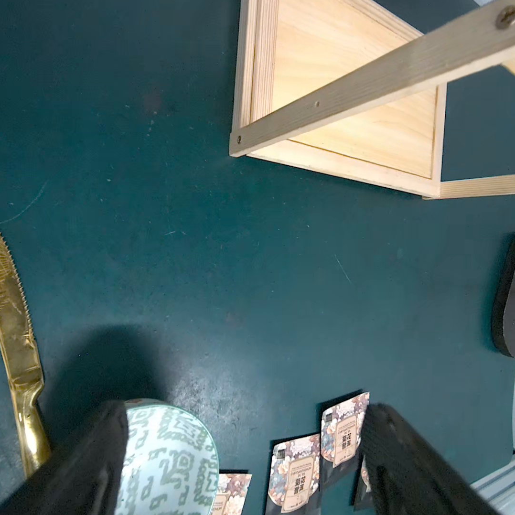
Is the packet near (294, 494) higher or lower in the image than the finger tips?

The packet near (294, 494) is lower in the image.

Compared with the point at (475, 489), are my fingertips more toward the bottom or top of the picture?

The fingertips are nearer the top of the picture than the point at (475, 489).

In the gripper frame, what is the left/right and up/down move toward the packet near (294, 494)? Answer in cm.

To line the gripper up with the packet near (294, 494) in its own frame, it should move 5.1 cm to the right and 28.6 cm down.

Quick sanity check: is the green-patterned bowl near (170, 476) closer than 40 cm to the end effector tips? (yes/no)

yes

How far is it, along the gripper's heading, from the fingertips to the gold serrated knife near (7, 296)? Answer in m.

Measured along the approach axis, the fingertips are short of the gold serrated knife near (7, 296) by 0.111 m.

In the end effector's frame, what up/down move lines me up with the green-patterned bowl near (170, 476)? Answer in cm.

For the arm to point straight at the green-patterned bowl near (170, 476), its up/down shift in gripper coordinates is 18.0 cm down.

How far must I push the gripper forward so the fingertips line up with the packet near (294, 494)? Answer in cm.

The along-axis distance from the fingertips to the packet near (294, 494) works out to 12.6 cm.

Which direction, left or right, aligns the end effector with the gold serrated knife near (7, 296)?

With respect to the fingers, the gold serrated knife near (7, 296) is located on the left.

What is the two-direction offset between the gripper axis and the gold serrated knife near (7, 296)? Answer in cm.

The alignment correction needed for the gold serrated knife near (7, 296) in the end effector's frame is 15.7 cm to the left and 3.9 cm down.

